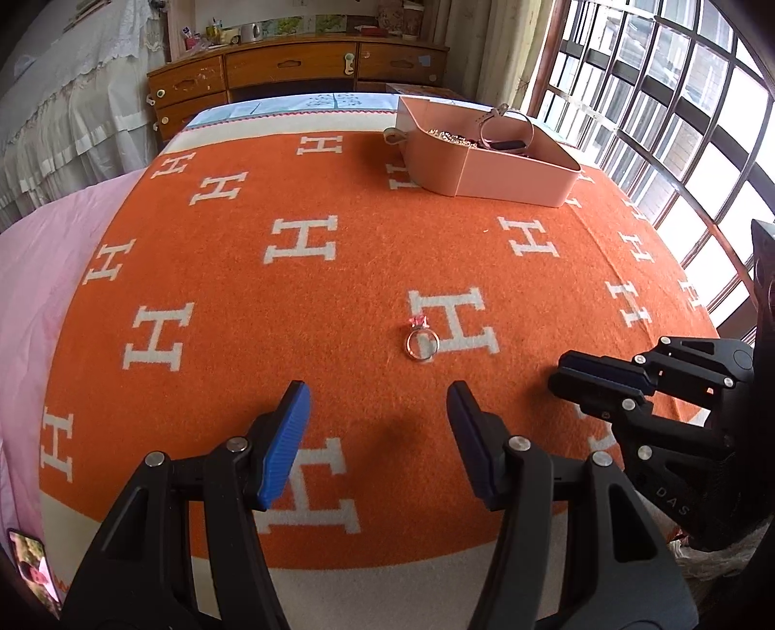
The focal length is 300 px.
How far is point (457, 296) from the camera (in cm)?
17.3
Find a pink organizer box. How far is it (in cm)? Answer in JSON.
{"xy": [488, 161], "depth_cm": 20.9}
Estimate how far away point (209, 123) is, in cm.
32.6
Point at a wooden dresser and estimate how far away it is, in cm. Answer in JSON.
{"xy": [301, 72], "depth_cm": 83.4}
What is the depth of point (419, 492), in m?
0.111
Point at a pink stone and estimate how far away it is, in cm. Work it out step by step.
Position in the image: (422, 340)
Edge pixels: (409, 325), (431, 359)
Size in pixels = sqrt((431 - 409)^2 + (359 - 325)^2) = 40 px
Real size: about 2.2 cm
Distance from the camera = focal length * real size / size in pixels = 300 * 2.2 / 40 = 16.5 cm
